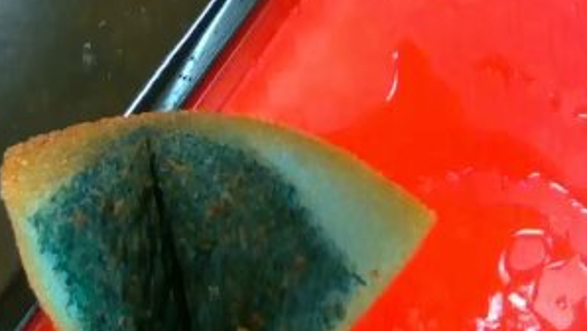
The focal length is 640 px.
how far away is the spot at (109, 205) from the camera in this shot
Looks like 2.9 inches.
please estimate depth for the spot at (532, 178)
It's roughly 10.3 inches from the lens.
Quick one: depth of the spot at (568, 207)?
Close to 10.5 inches.
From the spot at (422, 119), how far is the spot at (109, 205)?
I get 7.3 inches.
